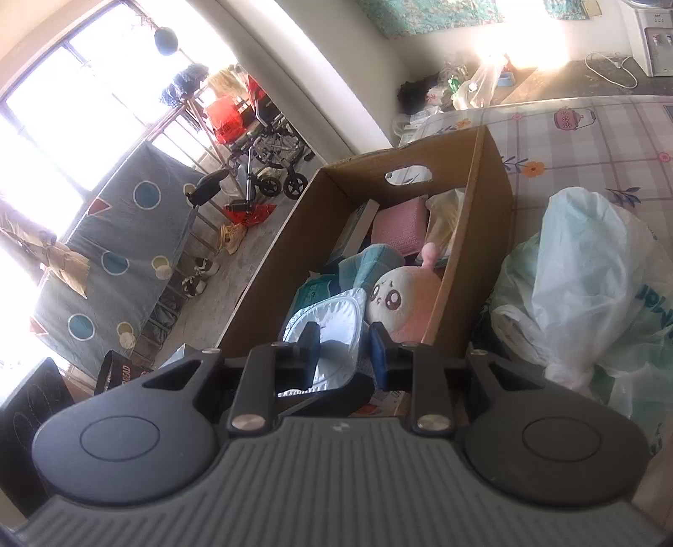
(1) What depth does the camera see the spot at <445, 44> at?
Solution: 1481 mm
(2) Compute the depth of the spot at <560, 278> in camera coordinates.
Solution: 190 mm
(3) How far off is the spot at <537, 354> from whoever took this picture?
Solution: 195 mm
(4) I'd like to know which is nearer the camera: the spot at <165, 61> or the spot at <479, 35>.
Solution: the spot at <479, 35>
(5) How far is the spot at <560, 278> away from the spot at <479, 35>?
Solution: 1814 mm
